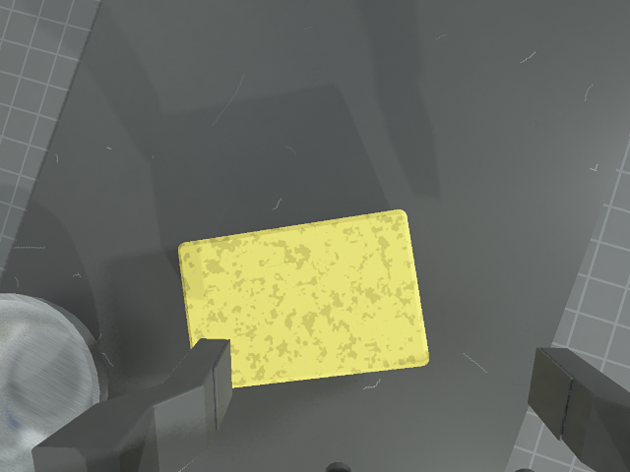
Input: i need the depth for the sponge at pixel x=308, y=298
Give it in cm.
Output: 14.3
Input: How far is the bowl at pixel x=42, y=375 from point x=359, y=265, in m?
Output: 0.174
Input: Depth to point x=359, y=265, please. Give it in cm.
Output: 14.1
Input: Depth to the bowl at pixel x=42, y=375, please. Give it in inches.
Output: 7.3
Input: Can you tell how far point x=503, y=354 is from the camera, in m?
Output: 0.169
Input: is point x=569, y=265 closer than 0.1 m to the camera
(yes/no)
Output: No.
